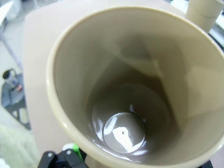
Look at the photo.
- Is the gap between the camera and pixel (34, 94) smaller than 20 in?
a. No
b. Yes
- b
- Pixel (64, 10): more than 37 in from the lens or not?
a. Yes
b. No
- b
- Distance from camera to the table at (36, 52): does it exceed 15 in?
a. No
b. Yes
- a
- Say the depth of pixel (29, 113).
a. 33.1 in
b. 15.6 in
c. 7.3 in
- c
- What's the distance from my viewpoint to pixel (141, 120)?
a. 9.5 in
b. 4.7 in
c. 6.7 in
- c
